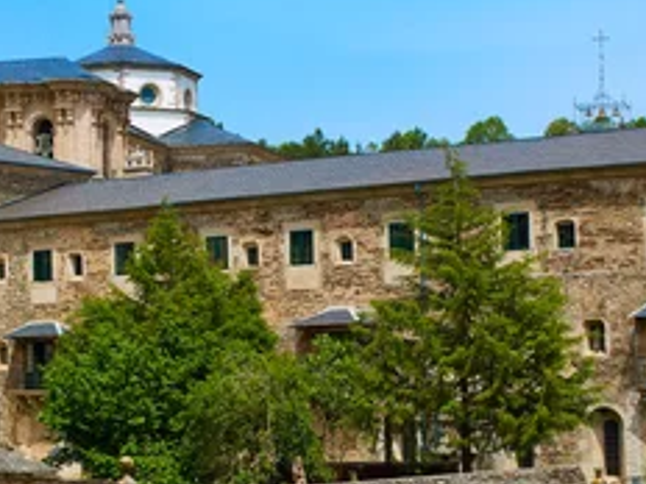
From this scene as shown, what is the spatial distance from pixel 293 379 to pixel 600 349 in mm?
7762

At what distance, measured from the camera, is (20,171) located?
48.9 metres

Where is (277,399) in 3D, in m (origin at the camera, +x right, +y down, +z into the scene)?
(-0.95, 3.26, 31.82)

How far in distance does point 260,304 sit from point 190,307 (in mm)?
2792

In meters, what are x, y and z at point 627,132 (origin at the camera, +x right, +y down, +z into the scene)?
(7.64, -2.75, 39.11)

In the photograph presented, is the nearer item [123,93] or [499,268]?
[499,268]

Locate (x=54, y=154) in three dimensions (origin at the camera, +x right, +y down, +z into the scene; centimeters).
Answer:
(-1018, -332, 5821)

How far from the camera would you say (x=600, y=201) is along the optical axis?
36418 mm

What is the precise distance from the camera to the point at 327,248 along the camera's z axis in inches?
1561

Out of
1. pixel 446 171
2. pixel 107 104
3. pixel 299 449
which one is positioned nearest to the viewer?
pixel 299 449

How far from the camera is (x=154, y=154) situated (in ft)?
211

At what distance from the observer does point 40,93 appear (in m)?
58.8

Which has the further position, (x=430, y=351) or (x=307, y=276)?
(x=307, y=276)

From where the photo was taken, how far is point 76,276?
1724 inches

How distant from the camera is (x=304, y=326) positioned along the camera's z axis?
3923cm

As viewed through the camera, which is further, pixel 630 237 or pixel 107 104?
pixel 107 104

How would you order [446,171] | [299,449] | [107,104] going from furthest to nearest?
[107,104]
[446,171]
[299,449]

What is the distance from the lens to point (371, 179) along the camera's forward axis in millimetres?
39648

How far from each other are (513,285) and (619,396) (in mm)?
4455

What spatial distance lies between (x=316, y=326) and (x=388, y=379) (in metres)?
5.58

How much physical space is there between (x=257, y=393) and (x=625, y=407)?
922 centimetres

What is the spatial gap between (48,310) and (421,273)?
13974 millimetres

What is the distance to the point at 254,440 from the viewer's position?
31707mm
